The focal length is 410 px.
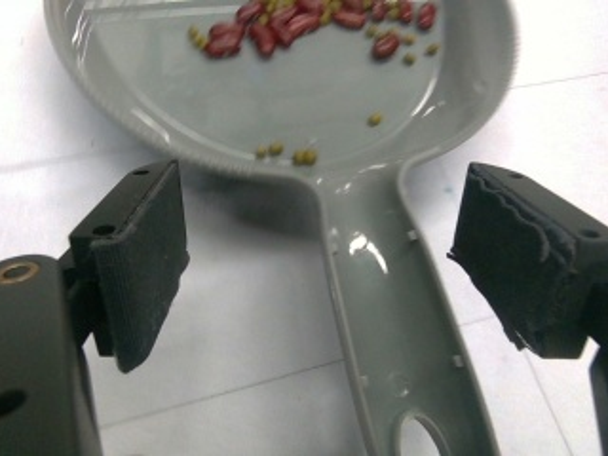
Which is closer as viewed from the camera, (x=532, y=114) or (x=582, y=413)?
(x=582, y=413)

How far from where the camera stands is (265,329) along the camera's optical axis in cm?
13.6

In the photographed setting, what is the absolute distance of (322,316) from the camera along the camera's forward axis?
14.0 centimetres

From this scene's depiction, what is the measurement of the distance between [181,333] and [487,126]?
0.15m

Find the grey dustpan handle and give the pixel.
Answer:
[398, 322]

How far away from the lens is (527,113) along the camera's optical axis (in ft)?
0.62

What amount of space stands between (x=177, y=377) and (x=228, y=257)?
42 millimetres

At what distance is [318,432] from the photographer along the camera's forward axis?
12.5 centimetres

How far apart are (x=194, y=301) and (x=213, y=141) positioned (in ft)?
0.21

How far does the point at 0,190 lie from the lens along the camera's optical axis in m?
0.15

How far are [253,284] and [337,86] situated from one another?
0.308 ft

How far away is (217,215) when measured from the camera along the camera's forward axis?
0.15 meters

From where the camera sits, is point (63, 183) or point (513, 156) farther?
point (513, 156)

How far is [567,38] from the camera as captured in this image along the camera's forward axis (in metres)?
0.21

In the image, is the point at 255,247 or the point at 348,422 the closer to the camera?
the point at 348,422

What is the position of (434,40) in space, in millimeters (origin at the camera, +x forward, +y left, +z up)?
(194, -61, 88)

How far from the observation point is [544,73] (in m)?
0.20

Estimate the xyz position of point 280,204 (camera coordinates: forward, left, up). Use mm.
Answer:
(156, 9, 9)
